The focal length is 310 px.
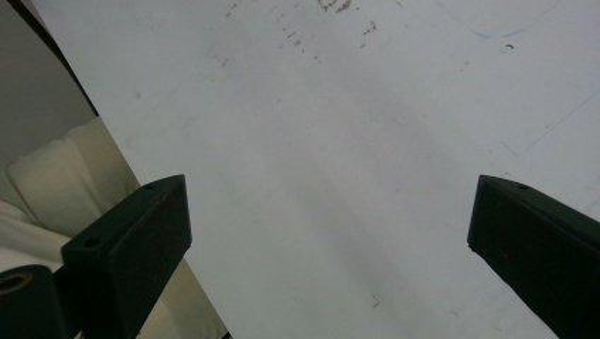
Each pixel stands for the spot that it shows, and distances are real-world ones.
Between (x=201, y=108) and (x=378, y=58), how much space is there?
0.16 m

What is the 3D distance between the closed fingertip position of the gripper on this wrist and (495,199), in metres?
0.05

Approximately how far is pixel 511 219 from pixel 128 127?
0.28 m

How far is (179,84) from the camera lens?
0.28 metres

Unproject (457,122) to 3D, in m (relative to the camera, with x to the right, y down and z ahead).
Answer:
(0.126, -0.037, 0.243)

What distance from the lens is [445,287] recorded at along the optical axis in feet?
0.71

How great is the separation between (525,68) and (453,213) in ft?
0.45

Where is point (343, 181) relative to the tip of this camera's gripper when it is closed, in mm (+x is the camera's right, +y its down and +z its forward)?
(25, 3, 129)

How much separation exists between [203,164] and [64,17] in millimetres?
217

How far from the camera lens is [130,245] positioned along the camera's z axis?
0.07 m

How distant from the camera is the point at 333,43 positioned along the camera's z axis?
0.27 m

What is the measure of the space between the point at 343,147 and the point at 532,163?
0.469ft

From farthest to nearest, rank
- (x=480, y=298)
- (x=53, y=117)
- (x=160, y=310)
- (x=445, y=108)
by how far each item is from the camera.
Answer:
(x=53, y=117), (x=160, y=310), (x=445, y=108), (x=480, y=298)

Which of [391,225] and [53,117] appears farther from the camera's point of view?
[53,117]

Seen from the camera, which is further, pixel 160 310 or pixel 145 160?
pixel 160 310

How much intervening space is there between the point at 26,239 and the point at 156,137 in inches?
8.43

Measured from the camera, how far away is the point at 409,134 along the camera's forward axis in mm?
245

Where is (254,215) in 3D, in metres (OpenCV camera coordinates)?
(-0.036, 0.037, 0.243)

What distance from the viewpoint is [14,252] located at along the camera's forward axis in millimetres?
319

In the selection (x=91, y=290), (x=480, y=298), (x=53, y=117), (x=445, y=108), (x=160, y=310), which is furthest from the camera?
(x=53, y=117)

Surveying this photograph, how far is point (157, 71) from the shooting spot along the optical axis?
0.919 ft

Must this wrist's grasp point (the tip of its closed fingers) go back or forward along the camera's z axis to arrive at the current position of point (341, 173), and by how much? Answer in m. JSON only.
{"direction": "forward", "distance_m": 0.131}

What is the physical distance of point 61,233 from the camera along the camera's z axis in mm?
398

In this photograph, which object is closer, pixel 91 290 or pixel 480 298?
pixel 91 290

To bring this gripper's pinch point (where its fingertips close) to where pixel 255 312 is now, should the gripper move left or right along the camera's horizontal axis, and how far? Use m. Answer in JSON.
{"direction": "left", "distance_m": 0.041}

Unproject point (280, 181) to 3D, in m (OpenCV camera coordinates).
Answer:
(-0.015, 0.010, 0.247)

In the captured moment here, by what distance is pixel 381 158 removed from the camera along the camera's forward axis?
0.24m
